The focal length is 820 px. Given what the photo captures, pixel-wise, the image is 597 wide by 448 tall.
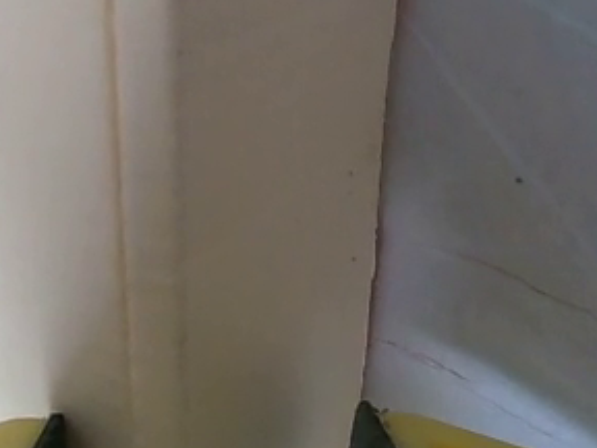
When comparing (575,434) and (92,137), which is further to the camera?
(575,434)

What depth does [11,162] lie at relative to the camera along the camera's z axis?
0.08 meters

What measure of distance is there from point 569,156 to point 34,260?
5.7cm

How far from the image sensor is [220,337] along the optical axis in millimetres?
81

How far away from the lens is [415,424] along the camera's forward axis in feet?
0.29

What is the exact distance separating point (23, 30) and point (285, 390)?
5.1 cm

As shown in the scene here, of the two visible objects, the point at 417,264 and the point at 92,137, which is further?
the point at 417,264

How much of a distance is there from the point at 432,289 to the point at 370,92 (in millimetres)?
28

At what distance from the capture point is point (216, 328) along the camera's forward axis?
0.08 m

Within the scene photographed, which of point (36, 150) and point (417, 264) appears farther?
point (417, 264)

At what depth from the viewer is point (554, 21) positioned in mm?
85

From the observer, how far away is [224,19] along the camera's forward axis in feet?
0.22

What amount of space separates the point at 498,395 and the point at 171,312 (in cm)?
5.0

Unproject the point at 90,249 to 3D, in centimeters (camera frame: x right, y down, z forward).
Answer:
(-2.0, 0.2, 7.6)

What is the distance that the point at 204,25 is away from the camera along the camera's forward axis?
2.55 inches

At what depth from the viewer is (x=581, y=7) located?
8.3cm

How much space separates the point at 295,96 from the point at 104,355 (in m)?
0.03

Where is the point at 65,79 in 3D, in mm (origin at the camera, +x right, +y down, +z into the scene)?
(-21, -13, 70)

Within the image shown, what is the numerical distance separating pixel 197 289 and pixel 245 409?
0.81 inches

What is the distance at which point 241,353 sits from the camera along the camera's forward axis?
85mm

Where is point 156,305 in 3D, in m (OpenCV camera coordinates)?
(-0.013, 0.008, 0.075)
